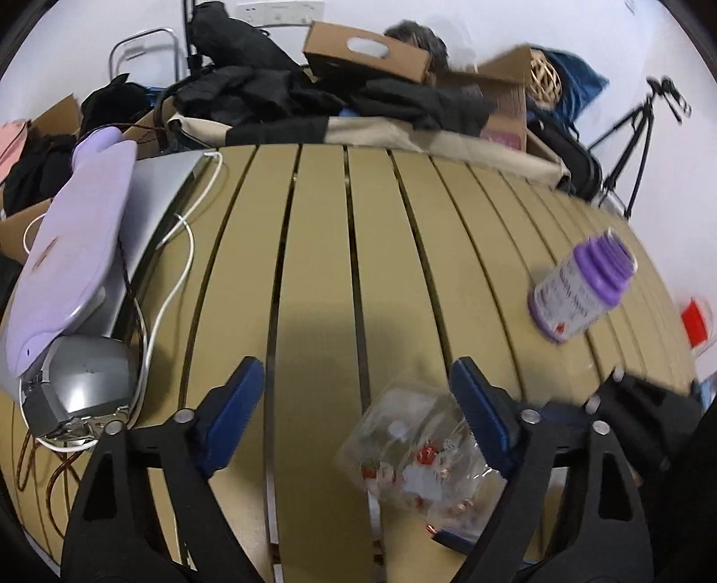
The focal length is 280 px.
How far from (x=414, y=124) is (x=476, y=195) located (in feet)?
0.444

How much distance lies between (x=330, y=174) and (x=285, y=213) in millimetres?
80

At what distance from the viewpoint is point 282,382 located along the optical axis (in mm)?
156

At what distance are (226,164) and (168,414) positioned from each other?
27.8 centimetres

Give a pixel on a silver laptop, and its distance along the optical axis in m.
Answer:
[152, 202], 0.200 m

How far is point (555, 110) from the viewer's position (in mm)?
551

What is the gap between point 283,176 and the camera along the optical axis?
10.84 inches

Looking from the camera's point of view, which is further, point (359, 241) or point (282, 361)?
point (359, 241)

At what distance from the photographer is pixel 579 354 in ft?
0.620

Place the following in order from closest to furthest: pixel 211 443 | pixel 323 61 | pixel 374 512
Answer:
pixel 211 443, pixel 374 512, pixel 323 61

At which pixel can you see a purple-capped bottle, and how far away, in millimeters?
(578, 289), 157 millimeters

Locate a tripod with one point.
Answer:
(636,135)

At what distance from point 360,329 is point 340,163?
21.0 centimetres

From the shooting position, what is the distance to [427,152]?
1.155 ft

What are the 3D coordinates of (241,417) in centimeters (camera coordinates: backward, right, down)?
(-8.2, -4.0, 4.6)

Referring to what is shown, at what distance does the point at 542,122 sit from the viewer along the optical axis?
0.480 meters

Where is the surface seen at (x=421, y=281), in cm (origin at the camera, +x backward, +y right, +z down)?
(-21.4, 5.2, -0.3)

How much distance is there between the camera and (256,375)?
0.100 metres

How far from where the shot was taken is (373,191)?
0.275 metres

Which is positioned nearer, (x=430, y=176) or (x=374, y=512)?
(x=374, y=512)
